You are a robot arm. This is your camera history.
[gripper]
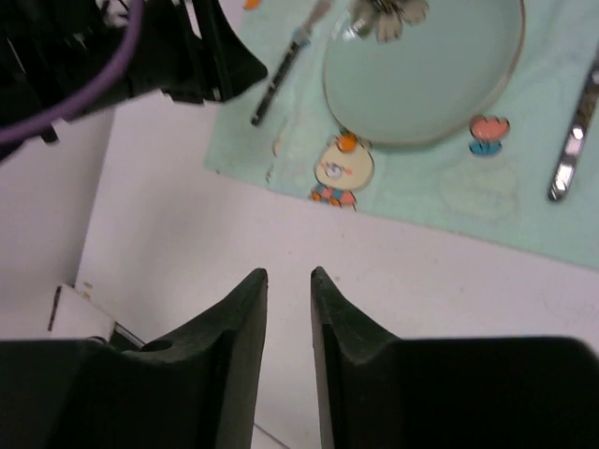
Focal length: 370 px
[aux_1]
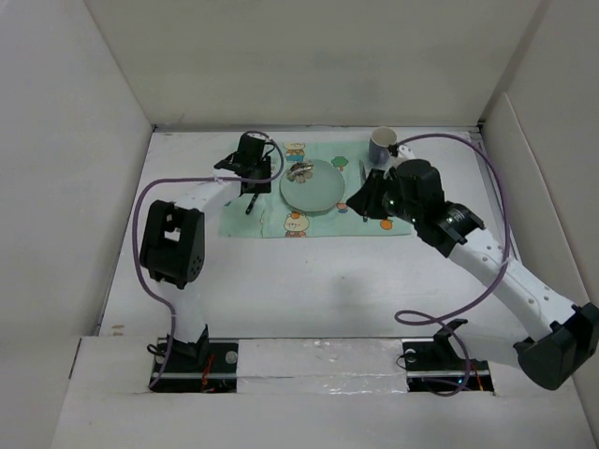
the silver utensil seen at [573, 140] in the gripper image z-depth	11.9 inches
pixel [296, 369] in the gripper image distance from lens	16.8 inches
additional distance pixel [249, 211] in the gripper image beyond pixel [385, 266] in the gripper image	4.2 inches
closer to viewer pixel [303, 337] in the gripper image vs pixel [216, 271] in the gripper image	Pixel [303, 337] in the gripper image
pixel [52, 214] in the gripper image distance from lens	26.6 inches
